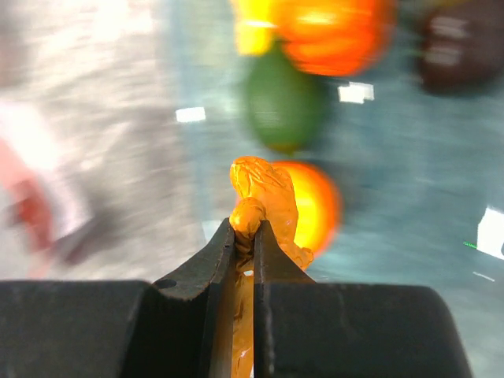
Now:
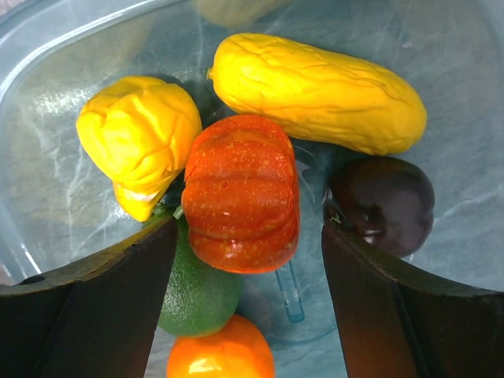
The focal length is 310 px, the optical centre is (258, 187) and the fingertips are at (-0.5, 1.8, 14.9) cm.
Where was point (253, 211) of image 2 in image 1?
out of view
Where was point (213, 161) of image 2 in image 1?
out of view
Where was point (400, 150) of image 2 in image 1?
out of view
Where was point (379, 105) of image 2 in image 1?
out of view
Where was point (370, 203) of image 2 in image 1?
[458, 16]
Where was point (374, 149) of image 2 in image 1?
out of view
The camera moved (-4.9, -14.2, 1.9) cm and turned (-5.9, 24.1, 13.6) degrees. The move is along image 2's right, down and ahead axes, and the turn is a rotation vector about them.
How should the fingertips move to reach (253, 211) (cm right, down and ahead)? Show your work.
Same point in image 1: out of view, so can't triangulate
Estimated depth ~ 12.9 cm
Right of the camera = (x - centre x) * depth / focal length = (253 - 258) * 12.9 / 310 = -0.2 cm
Down from the camera = (y - centre y) * depth / focal length = (211 - 187) * 12.9 / 310 = 1.0 cm
From the fingertips = (right, down, depth) - fingertips = (-0.2, 1.0, 12.9) - (-0.5, 1.8, 14.9) = (0.3, -0.8, -2.0) cm
Between the fingers? no
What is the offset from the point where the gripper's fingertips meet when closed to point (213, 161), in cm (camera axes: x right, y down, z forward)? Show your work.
Same point in image 1: out of view, so can't triangulate
Estimated depth ~ 13.6 cm
Right of the camera = (x - centre x) * depth / focal length = (213 - 258) * 13.6 / 310 = -2.0 cm
Down from the camera = (y - centre y) * depth / focal length = (161 - 187) * 13.6 / 310 = -1.1 cm
From the fingertips = (right, down, depth) - fingertips = (-2.0, -1.1, 13.6) - (-0.5, 1.8, 14.9) = (-1.5, -2.9, -1.3) cm
Between the fingers? no
